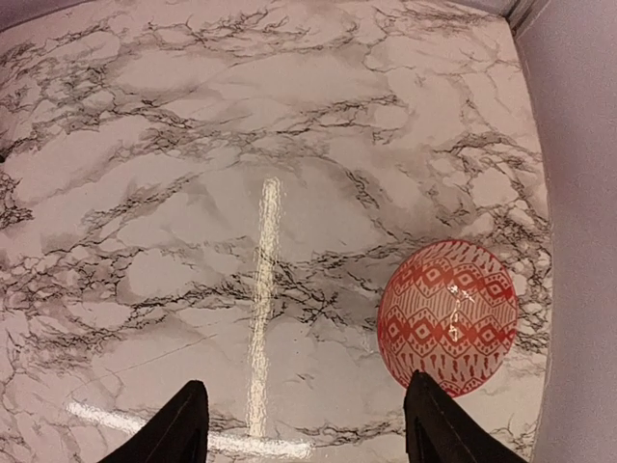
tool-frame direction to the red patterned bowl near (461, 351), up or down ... down
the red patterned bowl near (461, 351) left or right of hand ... right
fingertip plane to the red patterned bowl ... 0.112 meters
